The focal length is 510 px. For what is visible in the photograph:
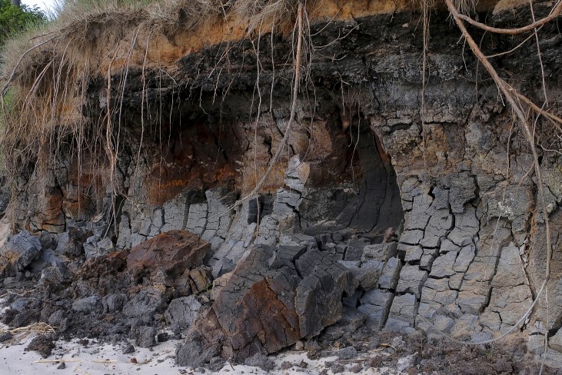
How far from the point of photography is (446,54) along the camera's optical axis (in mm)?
2979

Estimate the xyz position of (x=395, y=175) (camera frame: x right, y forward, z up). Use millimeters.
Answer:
(827, 3671, 86)

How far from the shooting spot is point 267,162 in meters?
4.21

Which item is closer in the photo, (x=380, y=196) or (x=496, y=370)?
(x=496, y=370)

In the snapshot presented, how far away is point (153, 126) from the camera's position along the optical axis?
15.0ft

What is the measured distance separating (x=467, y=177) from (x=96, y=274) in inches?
111

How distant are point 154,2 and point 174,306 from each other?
2.33 meters

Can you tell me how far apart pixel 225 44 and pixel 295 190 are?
118 centimetres

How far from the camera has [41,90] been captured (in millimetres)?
5083

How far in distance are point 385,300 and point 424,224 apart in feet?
1.75

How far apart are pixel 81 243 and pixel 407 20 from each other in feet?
12.2

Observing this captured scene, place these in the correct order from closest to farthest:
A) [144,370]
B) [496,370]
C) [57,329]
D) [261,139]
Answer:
1. [496,370]
2. [144,370]
3. [57,329]
4. [261,139]

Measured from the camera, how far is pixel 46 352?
3.14 meters

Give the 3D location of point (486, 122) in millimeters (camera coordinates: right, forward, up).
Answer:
(1210, 2974, 383)

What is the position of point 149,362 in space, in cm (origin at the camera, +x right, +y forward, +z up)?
(-74, 296, -99)

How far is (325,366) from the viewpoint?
2.71 metres

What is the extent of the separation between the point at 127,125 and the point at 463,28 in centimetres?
314

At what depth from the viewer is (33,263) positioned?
489cm

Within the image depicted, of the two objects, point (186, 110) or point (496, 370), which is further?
point (186, 110)

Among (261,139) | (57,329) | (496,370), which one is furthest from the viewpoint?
(261,139)

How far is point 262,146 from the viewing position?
419 centimetres

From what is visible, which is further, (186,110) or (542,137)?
(186,110)

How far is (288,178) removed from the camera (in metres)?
3.94
